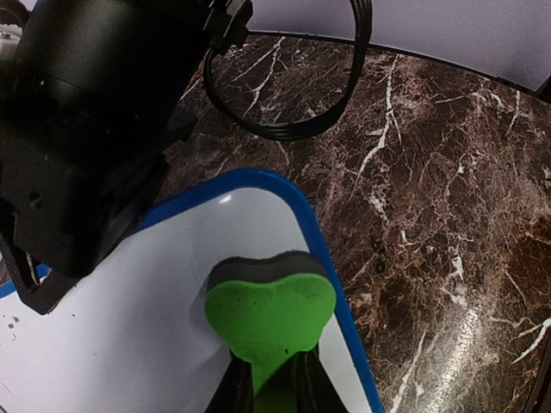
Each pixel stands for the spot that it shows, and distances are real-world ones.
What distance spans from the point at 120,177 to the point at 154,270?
5.1cm

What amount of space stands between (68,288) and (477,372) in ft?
0.887

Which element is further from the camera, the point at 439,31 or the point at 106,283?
the point at 439,31

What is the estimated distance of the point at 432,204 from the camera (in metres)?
0.238

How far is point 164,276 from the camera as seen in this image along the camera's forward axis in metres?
0.099

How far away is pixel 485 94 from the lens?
0.271 meters

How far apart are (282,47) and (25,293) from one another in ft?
1.384

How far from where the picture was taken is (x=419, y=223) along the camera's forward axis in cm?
23.5

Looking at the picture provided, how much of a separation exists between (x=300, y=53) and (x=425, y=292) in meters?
0.340

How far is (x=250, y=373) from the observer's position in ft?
0.248

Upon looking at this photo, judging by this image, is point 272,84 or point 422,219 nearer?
point 422,219

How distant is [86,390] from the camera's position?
117 mm

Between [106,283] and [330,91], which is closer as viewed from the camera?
[106,283]

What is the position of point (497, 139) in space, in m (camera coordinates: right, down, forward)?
(0.244, -0.072, 0.244)

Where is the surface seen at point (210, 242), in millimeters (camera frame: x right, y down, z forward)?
(-19, 11, 95)

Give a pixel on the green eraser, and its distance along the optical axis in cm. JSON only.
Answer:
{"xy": [269, 310], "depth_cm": 8.2}

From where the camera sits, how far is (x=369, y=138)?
0.286 metres

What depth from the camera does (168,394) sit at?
0.377 feet
